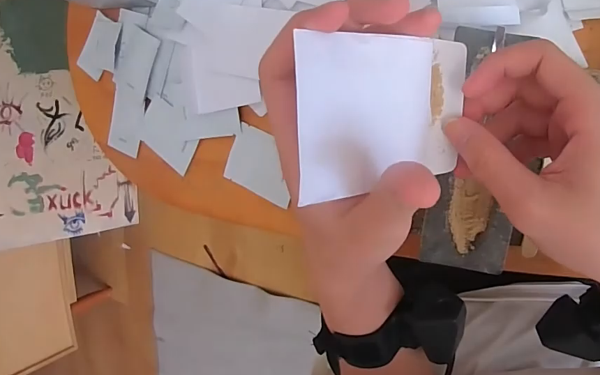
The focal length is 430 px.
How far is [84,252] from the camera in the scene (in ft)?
4.965

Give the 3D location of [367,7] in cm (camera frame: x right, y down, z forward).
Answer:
(2.5, -7.2, 16.1)

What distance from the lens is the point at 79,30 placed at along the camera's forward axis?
1.674 ft

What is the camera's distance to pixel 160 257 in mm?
1329

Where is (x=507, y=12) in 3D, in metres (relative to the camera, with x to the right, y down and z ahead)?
(0.159, -0.139, 0.290)

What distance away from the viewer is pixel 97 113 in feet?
1.684

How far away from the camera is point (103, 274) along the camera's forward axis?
1465mm

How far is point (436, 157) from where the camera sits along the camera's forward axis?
20.0cm

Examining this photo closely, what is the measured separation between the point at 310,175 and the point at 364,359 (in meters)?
0.171

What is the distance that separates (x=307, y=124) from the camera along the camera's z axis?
0.504 feet

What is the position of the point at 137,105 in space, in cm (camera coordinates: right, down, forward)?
(-19.3, -8.7, 46.9)

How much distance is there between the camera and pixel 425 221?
27.8cm

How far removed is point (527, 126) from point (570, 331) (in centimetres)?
13.2

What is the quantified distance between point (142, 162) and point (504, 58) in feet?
1.387

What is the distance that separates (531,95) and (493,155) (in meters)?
0.041

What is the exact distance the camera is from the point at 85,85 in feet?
1.690
